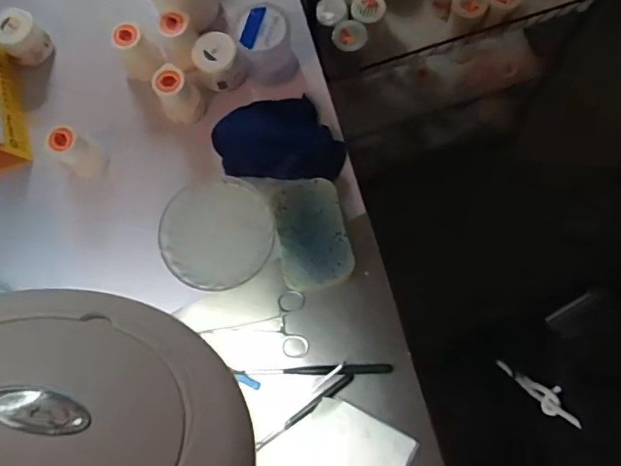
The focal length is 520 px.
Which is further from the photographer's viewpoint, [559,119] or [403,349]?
[559,119]

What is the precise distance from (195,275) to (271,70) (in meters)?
0.264

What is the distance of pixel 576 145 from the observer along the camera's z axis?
4.609 feet

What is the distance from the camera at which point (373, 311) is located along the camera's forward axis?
565 mm

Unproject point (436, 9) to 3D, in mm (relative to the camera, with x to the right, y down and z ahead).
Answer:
(214, -378, 884)

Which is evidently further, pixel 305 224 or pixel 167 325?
pixel 305 224

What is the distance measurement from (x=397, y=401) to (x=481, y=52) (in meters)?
0.816

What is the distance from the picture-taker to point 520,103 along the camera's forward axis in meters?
1.409

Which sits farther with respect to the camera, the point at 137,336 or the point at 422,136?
the point at 422,136

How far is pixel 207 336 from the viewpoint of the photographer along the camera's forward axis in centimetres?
55.9

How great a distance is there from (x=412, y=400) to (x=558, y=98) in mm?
1140

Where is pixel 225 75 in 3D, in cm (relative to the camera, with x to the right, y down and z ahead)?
(-9.8, -18.2, 60.0)

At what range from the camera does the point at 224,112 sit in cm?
63.4

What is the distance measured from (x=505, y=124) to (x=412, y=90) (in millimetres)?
446

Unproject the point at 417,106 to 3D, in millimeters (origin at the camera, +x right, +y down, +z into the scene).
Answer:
(234, -275, 1135)

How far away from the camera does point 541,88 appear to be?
1.383 m

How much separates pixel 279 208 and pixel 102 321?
0.280 m

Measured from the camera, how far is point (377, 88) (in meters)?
1.114

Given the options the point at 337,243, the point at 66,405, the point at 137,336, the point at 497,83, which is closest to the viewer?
the point at 66,405

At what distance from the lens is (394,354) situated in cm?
55.4

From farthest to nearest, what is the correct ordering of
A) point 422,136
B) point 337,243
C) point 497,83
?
point 422,136 > point 497,83 > point 337,243

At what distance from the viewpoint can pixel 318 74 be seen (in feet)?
2.083

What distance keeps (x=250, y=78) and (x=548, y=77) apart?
3.418ft
